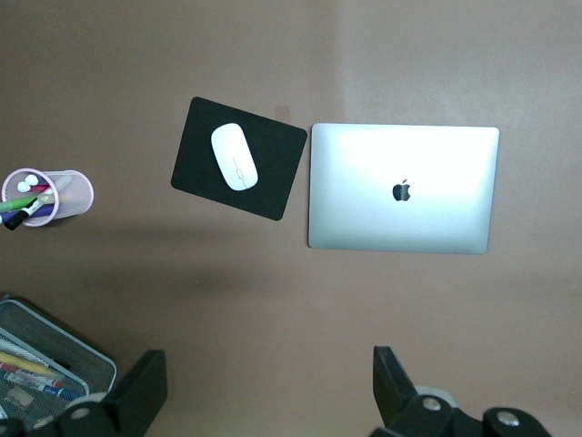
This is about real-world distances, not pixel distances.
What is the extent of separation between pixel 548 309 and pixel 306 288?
0.42 metres

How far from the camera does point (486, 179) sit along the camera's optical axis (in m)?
0.57

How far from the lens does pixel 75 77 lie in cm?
60.1

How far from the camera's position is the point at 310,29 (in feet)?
1.85

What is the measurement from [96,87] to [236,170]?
285 millimetres

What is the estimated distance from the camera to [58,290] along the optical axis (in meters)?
0.66

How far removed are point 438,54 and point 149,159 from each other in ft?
1.68

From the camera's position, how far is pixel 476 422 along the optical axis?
102mm

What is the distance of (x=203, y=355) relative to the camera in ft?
2.17

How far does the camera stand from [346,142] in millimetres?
582

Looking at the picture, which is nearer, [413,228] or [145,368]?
[145,368]

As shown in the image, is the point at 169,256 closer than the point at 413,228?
No

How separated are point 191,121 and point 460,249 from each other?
50.6cm

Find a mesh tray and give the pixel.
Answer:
(45, 364)

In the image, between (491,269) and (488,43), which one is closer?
(488,43)

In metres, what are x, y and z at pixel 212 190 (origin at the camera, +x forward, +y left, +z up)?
(0.614, 0.142, 0.055)

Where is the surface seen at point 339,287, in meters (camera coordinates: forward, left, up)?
(0.624, -0.081, -0.115)

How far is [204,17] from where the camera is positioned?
57.2cm
